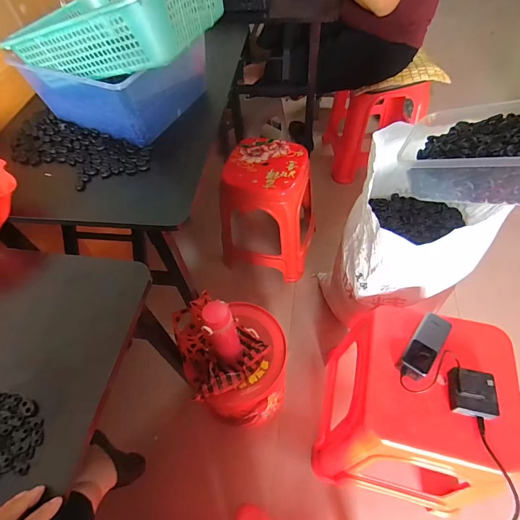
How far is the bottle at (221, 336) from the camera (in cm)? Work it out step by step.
Edge pixels: (210, 301), (235, 362)
Actual size: about 14.8 cm
Size in pixels = sqrt((235 - 210)^2 + (362 - 301)^2) = 66 px
Focal length: about 340 px
Depth = focal length * actual size / size in pixels = 340 * 14.8 / 66 = 76.2 cm
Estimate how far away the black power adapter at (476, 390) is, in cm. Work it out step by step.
Edge pixels: (447, 393), (496, 393)
Actual size: about 9.1 cm
Size in pixels = 496 - 447 = 49 px
Depth = focal length * actual size / size in pixels = 340 * 9.1 / 49 = 63.1 cm
